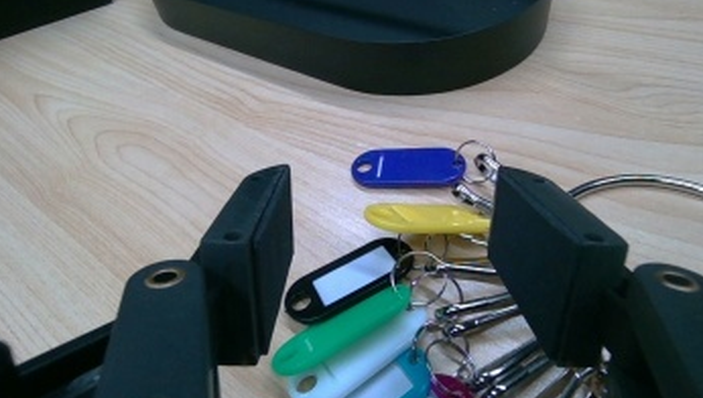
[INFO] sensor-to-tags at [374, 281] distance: 0.15 meters
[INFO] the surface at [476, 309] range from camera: 0.14 meters
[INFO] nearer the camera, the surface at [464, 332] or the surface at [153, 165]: the surface at [464, 332]
